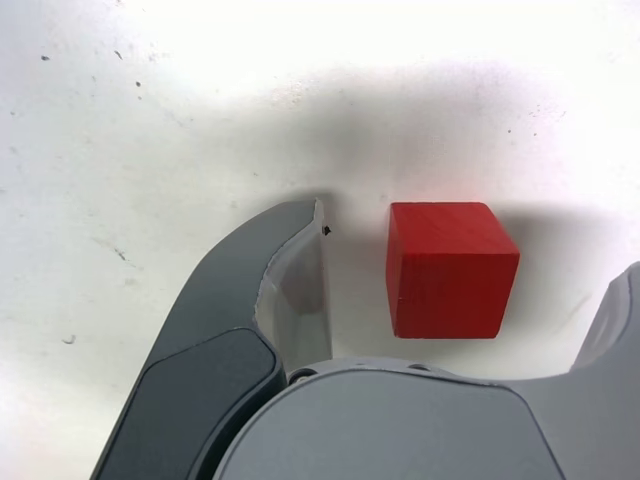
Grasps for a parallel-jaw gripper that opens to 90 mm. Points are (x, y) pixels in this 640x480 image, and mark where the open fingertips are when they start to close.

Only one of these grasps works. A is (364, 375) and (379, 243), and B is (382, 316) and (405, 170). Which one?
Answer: B

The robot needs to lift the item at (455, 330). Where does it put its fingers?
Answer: [[340, 213], [537, 262]]

